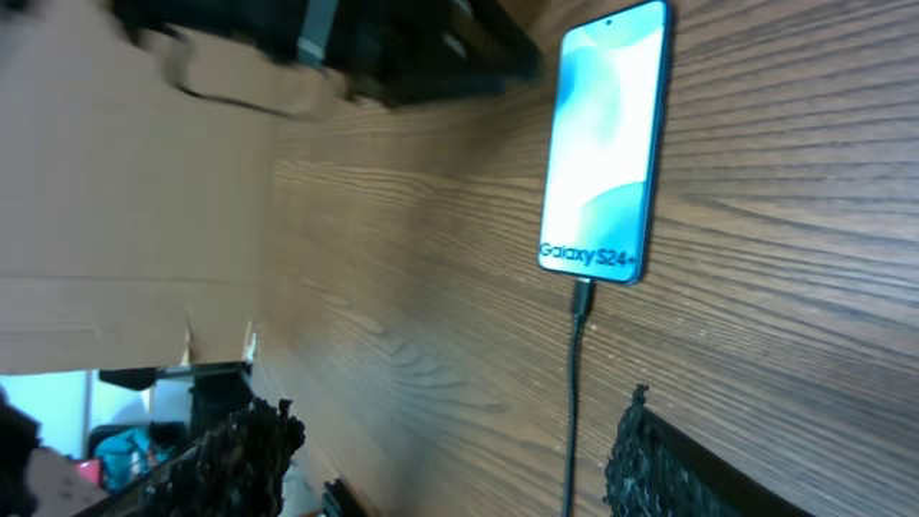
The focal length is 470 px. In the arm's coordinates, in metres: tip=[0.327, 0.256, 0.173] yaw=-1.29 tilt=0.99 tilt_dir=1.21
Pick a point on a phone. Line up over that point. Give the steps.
Phone: pixel (608, 124)
Where the gripper would land: (768, 360)
Offset right in the picture: about -0.074 m
Offset up in the picture: about 0.131 m
Picture right, in the arm's axes = (cos(yaw), sin(yaw)) = (cos(-1.29), sin(-1.29)) = (0.277, -0.961)
Picture up, in the arm's axes = (-sin(yaw), cos(yaw)) = (0.961, 0.277)
Move = offset right * picture right + offset up * picture up = -0.074 * (0.277, -0.961) + 0.131 * (0.961, 0.277) = (0.105, 0.107) m
New position = tip + move = (0.327, 0.256) + (0.105, 0.107) = (0.432, 0.363) m
Length of the move = sqrt(0.105^2 + 0.107^2) = 0.150 m
Already lined up (within 0.02 m)? 0.150 >= 0.02, so no
